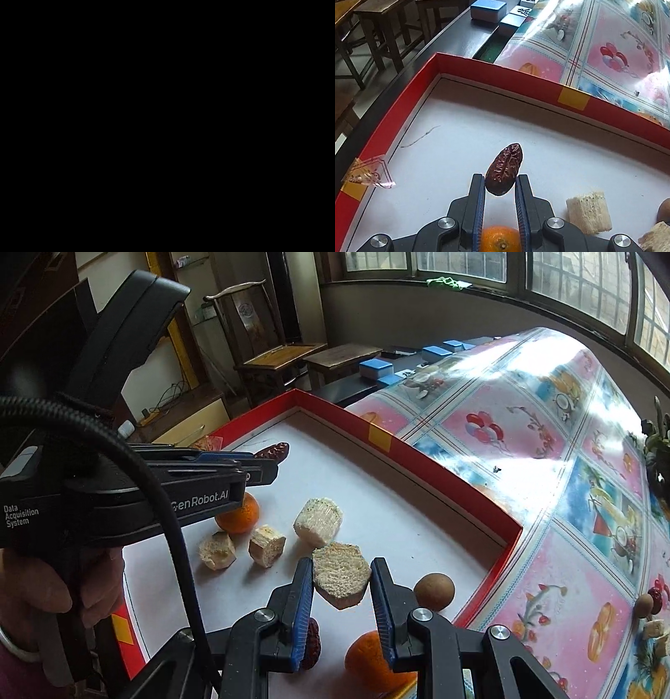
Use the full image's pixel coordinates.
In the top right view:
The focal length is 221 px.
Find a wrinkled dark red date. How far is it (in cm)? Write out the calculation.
Position in the image: (504, 169)
Edges: (494, 195), (513, 143)
Size in pixels = √((513 − 494)² + (195 − 143)²) = 55 px
True size ≈ 3.2 cm
Depth = focal length × true size / size in pixels = 221 × 3.2 / 55 = 12.9 cm
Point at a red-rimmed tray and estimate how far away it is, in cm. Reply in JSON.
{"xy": [572, 99], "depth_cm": 17.5}
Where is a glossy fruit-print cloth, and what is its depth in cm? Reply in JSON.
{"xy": [644, 46], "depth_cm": 26.5}
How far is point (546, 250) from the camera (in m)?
0.07
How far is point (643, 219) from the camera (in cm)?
14.2
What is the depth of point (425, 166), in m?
0.15
